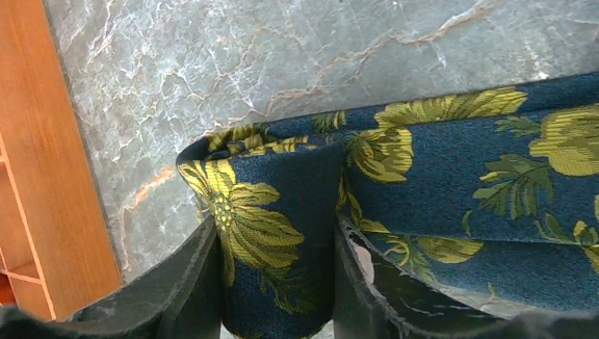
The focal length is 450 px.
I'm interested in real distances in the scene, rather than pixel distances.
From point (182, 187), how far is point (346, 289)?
0.491ft

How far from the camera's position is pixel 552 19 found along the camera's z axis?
11.0cm

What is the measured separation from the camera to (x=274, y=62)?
0.17m

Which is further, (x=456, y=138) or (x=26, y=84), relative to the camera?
(x=26, y=84)

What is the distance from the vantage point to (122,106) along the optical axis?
0.26 m

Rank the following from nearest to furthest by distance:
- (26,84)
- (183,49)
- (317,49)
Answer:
1. (317,49)
2. (183,49)
3. (26,84)

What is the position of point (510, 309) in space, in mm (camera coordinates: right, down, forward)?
(62, 41, 135)

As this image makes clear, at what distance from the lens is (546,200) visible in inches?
4.27

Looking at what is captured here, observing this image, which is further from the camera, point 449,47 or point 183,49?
point 183,49

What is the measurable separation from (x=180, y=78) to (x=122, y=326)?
169 mm

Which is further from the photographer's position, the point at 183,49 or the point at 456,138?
the point at 183,49

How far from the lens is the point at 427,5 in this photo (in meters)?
0.13

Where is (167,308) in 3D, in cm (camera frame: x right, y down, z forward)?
(-2.3, 2.4, 7.6)

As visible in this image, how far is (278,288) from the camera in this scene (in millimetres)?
116

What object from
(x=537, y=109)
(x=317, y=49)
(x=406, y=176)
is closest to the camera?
(x=537, y=109)

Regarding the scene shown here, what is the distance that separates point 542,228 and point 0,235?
1.210 ft

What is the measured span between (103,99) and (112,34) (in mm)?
44

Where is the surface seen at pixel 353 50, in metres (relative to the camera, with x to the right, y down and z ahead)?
(0.017, -0.039, 0.149)

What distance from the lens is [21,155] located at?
277 millimetres

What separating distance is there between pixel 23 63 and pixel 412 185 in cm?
26.8

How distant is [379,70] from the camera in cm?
14.4

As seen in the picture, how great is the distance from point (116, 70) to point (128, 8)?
0.04 m

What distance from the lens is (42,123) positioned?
0.943 ft
